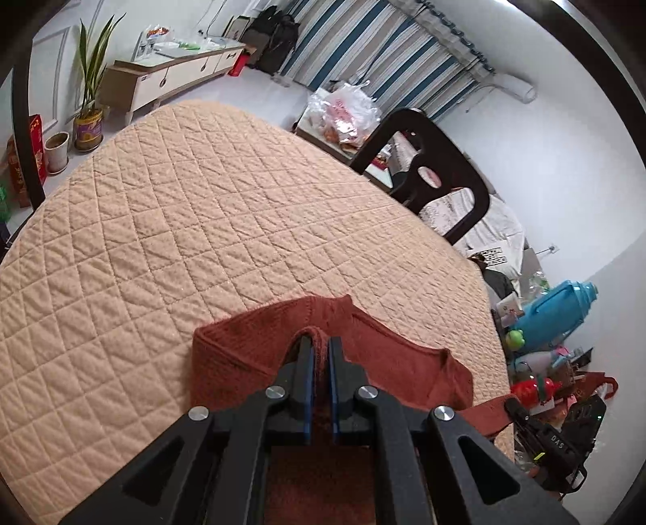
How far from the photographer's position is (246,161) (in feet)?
0.894

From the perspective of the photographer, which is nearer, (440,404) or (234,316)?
(234,316)

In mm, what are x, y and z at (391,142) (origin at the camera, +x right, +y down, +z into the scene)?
(824, -1538, 2442)

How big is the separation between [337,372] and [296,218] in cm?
21.1

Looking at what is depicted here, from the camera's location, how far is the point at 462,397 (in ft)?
0.880

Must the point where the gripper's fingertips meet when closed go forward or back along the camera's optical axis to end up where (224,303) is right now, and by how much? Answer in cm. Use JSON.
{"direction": "forward", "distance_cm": 4.9}

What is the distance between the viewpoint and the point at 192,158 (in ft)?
0.737

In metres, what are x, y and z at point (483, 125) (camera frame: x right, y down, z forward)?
(2.214, -2.048, 2.308)

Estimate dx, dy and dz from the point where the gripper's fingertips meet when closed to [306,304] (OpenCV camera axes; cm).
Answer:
(-1.0, -1.3, 7.6)

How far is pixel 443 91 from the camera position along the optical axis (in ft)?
8.758

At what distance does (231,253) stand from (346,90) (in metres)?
1.341

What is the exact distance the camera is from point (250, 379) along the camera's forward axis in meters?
0.149

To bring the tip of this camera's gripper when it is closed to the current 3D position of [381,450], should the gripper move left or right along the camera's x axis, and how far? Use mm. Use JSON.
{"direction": "right", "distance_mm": 17}

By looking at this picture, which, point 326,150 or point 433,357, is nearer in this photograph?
point 433,357

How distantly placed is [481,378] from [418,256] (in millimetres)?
268

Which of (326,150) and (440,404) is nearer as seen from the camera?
(440,404)

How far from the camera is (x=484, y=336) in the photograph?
0.449 m

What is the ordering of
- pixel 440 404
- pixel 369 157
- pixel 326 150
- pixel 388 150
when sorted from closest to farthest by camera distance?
pixel 440 404 → pixel 369 157 → pixel 326 150 → pixel 388 150

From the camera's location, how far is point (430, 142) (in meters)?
0.481

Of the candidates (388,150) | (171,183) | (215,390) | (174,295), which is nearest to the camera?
(215,390)

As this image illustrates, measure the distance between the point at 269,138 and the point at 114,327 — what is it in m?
0.324

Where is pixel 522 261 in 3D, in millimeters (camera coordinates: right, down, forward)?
(1606, -127, 1474)

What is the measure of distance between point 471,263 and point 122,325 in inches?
29.63

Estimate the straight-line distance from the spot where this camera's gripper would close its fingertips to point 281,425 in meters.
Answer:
0.065

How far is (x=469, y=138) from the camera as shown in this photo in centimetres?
248.6

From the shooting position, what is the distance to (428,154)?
506 mm

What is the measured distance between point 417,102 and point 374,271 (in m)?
4.042
